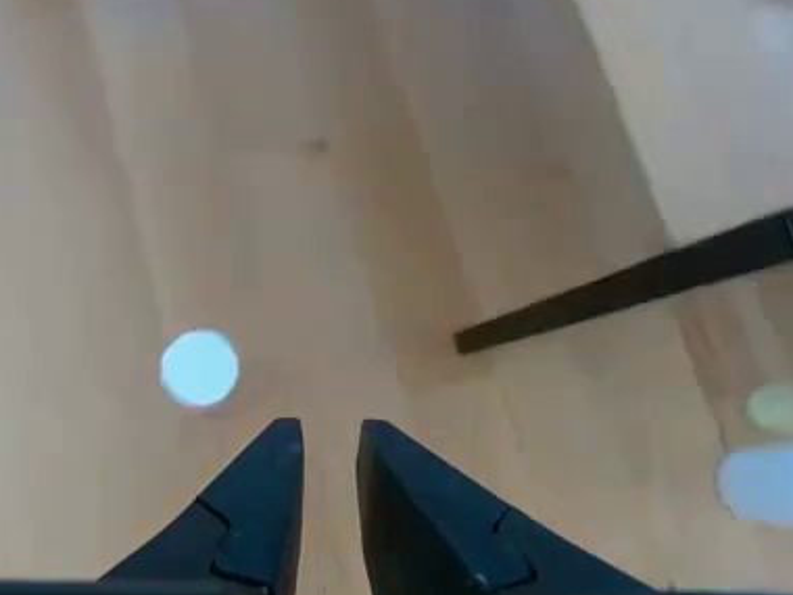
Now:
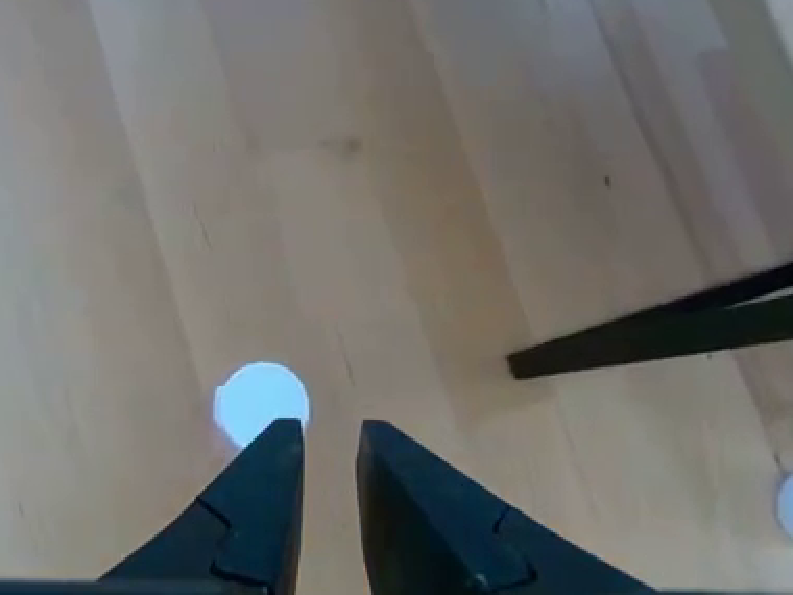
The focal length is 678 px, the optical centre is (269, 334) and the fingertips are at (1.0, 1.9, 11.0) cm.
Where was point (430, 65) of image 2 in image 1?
[393, 70]
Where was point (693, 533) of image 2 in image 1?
[630, 498]
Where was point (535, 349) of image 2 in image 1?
[482, 326]
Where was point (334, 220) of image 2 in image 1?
[299, 214]
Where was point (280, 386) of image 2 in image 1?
[219, 355]
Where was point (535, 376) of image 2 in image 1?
[478, 351]
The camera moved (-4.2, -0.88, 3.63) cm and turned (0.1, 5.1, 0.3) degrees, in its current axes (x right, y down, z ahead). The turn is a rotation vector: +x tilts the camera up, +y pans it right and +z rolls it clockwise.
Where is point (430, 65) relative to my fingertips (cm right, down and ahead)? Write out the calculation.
Match in image 1: (393, 70)
Lens distortion: small
Without the rotation = (393, 70) rotated by (-0.1, -5.1, -0.3) degrees = (330, 74)
Disparity in x = 330 - 430 = -100 px
Pixels from centre = 330 - 269 = 61 px
Depth = (focal length × move right - pixels from centre × move ahead) / disparity = (678 × (-4.2) - 61 × 3.63) / (-100) = (-2847.6 - 221.43) / (-100) = -3069.03 / (-100) = 30.7 cm
Right of the camera = (x - centre x) × depth / focal length = (430 - 269) × 30.7 / 678 = 7.3 cm
Down from the camera = (y - centre y) × depth / focal length = (65 - 334) × 30.7 / 678 = -12.2 cm
Offset = (right, down, depth) - fingertips = (7.3, -12.2, 30.7) - (1.0, 1.9, 11.0) = (6.3, -14.1, 19.7) cm
Between the fingers? no
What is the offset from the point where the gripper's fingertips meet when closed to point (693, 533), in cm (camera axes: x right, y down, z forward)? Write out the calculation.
Match in image 1: (630, 498)
Lens distortion: small
Without the rotation = (630, 498) rotated by (-0.1, -5.1, -0.3) degrees = (557, 491)
Disparity in x = 557 - 693 = -136 px
Pixels from centre = 557 - 269 = 288 px
Depth = (focal length × move right - pixels from centre × move ahead) / disparity = (678 × (-4.2) - 288 × 3.63) / (-136) = (-2847.6 - 1045.44) / (-136) = -3893.04 / (-136) = 28.6 cm
Right of the camera ≈ 18.1 cm
Down from the camera ≈ 8.5 cm
Offset = (right, down, depth) - fingertips = (18.1, 8.5, 28.6) - (1.0, 1.9, 11.0) = (17.1, 6.6, 17.6) cm
Between the fingers? no
